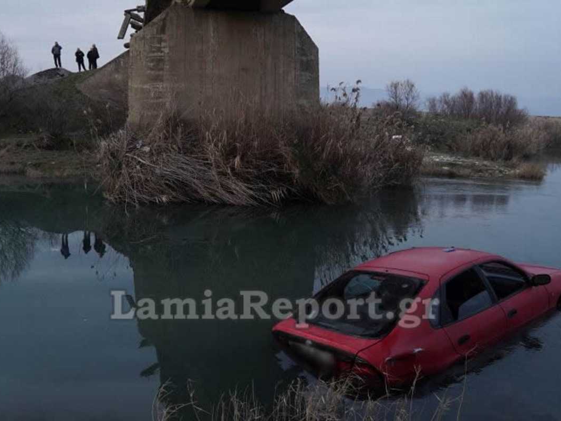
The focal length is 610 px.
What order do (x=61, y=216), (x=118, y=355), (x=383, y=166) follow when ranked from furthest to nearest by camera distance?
(x=383, y=166)
(x=61, y=216)
(x=118, y=355)

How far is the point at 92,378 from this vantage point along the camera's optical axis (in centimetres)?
579

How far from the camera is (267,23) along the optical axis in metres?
16.5

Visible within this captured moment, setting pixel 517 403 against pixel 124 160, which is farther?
pixel 124 160

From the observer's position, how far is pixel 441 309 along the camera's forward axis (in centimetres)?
564

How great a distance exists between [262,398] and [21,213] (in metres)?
11.6

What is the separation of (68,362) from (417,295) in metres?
3.53

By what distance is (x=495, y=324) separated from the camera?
6.23 m

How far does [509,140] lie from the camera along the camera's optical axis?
31.2m

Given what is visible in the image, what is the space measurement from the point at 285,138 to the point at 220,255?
5470mm

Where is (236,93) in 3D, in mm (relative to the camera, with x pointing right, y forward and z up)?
(-1179, 16426, 3149)

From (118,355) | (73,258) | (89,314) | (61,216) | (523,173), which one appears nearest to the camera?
(118,355)

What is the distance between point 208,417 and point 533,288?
4.20 metres

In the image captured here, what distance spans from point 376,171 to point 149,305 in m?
10.8

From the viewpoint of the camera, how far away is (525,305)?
22.5 ft

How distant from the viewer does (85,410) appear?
5178 millimetres

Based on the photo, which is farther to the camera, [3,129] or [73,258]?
[3,129]

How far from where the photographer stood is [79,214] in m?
15.0

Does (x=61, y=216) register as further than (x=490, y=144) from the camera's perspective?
No

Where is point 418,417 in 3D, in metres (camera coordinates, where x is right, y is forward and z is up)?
(1.14, 5.04, -1.70)

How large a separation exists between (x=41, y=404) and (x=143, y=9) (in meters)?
17.7

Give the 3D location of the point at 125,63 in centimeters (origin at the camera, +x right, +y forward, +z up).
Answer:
(-741, 2921, 702)

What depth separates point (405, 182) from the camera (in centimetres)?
1967
